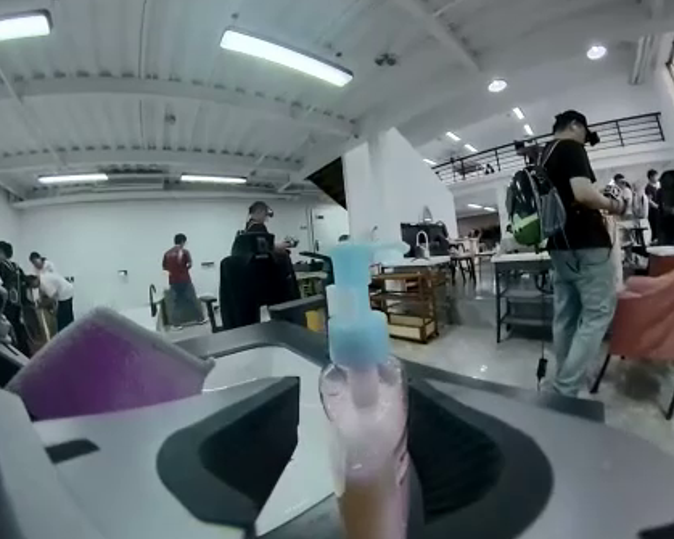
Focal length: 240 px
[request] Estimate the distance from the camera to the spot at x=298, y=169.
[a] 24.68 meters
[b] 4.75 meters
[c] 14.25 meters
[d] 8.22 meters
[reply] [b] 4.75 meters
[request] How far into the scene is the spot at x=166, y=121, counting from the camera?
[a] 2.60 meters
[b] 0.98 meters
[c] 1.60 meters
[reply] [a] 2.60 meters
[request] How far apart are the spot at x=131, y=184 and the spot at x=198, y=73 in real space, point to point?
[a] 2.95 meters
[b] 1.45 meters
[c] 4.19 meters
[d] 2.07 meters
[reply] [a] 2.95 meters
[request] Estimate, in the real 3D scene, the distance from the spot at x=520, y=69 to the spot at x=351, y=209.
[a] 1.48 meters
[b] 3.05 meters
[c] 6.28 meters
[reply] [b] 3.05 meters
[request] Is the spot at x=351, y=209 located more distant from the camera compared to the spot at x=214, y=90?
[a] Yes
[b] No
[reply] [a] Yes
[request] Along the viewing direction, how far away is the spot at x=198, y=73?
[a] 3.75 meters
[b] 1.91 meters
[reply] [b] 1.91 meters
